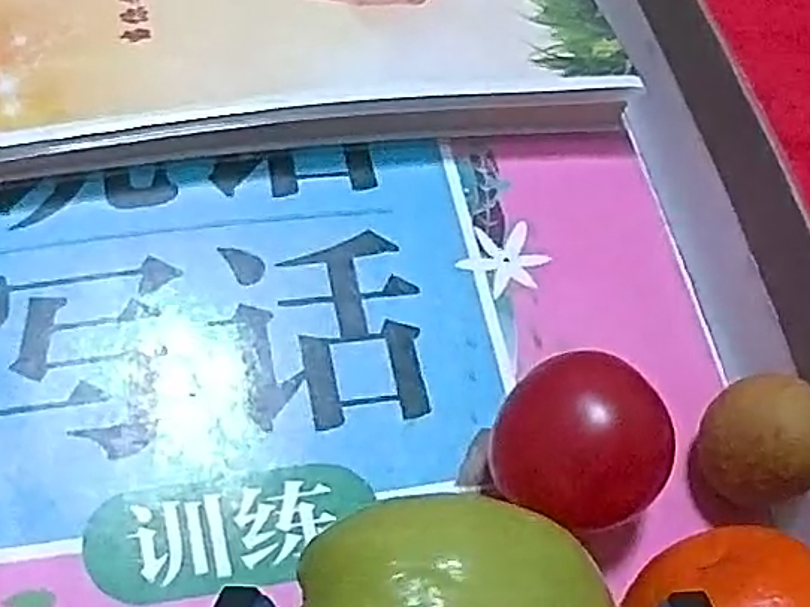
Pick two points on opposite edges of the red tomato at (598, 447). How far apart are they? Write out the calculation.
Physical span: about 3.1 cm
Edges: (508, 397), (666, 485)
Span in pixels = sqrt((666 - 508)^2 + (485 - 397)^2) = 181 px
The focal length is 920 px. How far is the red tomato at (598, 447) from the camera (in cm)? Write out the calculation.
Distance = focal length * physical span / span in pixels = 920 * 3.1 / 181 = 15.8 cm
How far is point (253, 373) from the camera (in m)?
0.16
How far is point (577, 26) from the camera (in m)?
0.21
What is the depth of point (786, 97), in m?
0.23
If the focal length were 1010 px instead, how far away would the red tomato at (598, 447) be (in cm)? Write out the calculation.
Distance = focal length * physical span / span in pixels = 1010 * 3.1 / 181 = 17.3 cm
